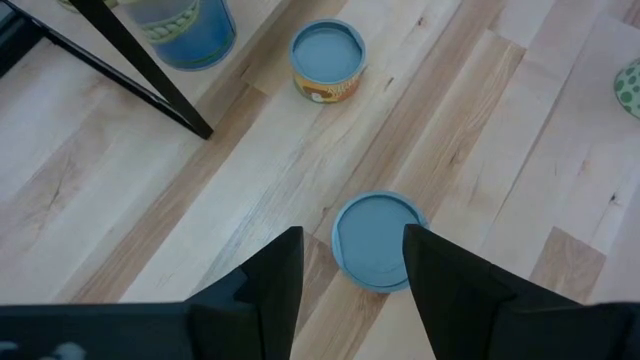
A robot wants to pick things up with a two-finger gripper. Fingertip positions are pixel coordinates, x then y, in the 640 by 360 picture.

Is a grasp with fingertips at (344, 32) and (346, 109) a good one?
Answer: Yes

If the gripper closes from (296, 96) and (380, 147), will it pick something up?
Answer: No

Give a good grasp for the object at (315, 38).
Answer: [[279, 69], [372, 70]]

